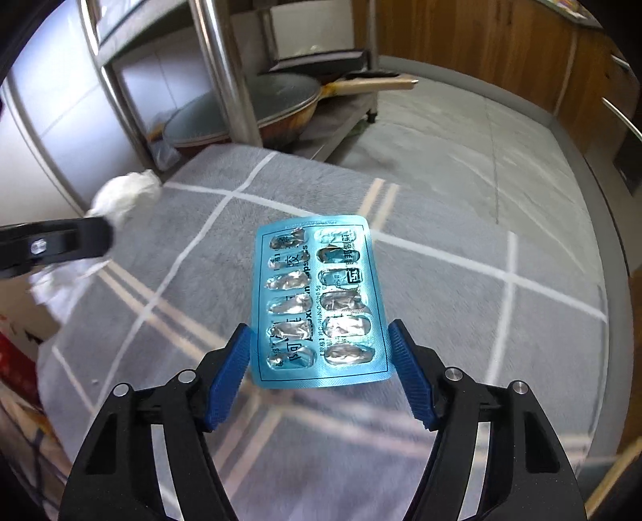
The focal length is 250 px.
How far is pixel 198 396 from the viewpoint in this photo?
6.6cm

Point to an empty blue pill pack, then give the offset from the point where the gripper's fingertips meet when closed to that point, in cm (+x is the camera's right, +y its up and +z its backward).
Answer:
(321, 297), offset (-0.1, 2.1, 1.0)

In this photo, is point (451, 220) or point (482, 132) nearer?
point (451, 220)

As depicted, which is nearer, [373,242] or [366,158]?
[373,242]

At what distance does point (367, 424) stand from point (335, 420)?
0.059 ft

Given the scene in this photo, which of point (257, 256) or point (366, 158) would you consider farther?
point (366, 158)

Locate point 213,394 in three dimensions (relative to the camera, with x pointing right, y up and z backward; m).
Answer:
(-0.036, -0.043, -0.068)

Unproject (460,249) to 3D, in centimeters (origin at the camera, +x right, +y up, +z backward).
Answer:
(10.5, 1.2, -16.6)

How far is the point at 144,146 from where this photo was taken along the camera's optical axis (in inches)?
15.57

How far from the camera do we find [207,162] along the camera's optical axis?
9.88 inches

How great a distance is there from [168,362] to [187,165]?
234 mm

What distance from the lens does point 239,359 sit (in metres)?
0.095

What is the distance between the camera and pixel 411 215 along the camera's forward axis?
0.610 feet

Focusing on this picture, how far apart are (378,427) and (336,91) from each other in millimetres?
516

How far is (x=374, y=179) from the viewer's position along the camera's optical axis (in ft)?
0.684

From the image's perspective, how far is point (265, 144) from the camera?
34.8 cm

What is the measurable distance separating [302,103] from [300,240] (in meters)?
0.314

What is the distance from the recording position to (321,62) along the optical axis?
0.473 meters
